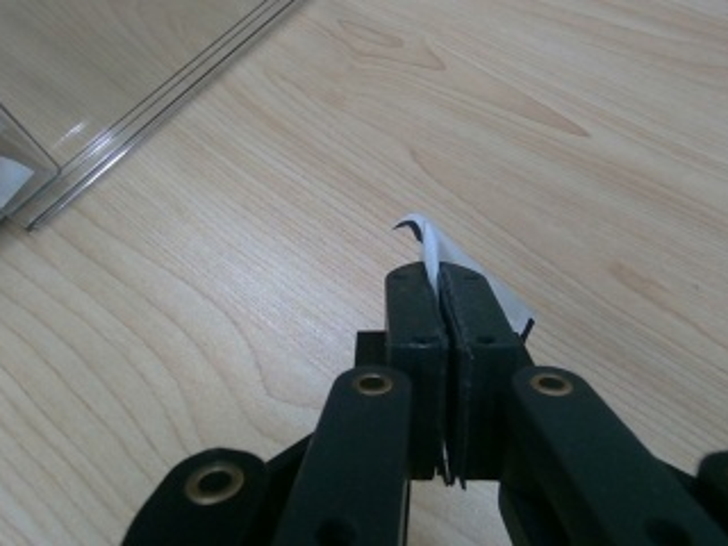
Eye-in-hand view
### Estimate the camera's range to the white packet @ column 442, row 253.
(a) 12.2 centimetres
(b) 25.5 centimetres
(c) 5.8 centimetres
a

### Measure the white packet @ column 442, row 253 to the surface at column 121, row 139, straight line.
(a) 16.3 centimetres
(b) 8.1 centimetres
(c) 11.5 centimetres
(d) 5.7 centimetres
a

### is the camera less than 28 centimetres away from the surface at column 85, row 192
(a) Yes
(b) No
a

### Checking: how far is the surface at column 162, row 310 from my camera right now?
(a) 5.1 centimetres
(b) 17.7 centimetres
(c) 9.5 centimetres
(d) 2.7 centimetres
b

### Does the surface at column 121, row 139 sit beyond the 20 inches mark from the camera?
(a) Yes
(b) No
b

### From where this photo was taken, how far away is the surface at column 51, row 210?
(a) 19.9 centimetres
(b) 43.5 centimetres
a

